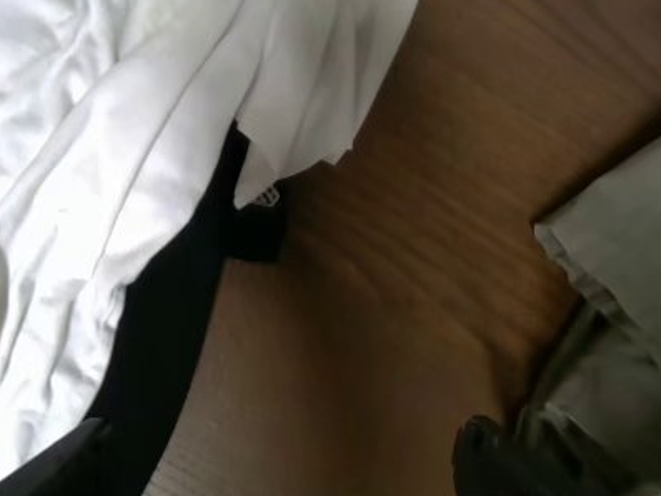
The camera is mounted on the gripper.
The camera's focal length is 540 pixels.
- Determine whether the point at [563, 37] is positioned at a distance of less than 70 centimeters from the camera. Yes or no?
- Yes.
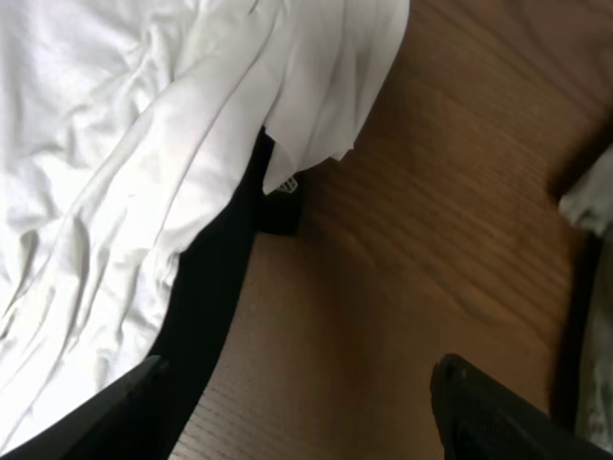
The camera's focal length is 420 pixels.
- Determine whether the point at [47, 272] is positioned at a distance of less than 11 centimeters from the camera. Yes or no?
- No.
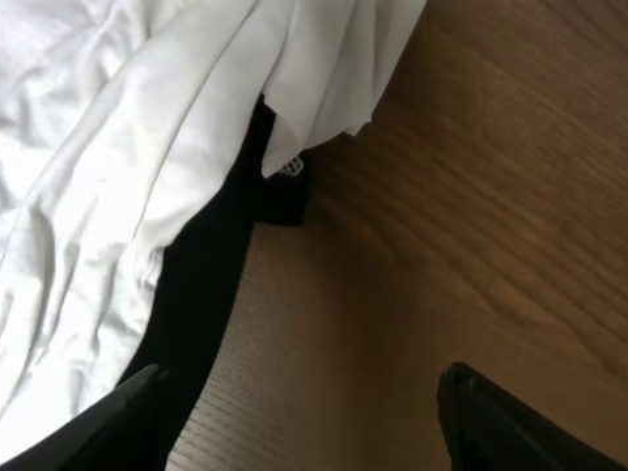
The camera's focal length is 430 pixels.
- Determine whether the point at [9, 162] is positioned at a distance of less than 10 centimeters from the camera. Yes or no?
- No.
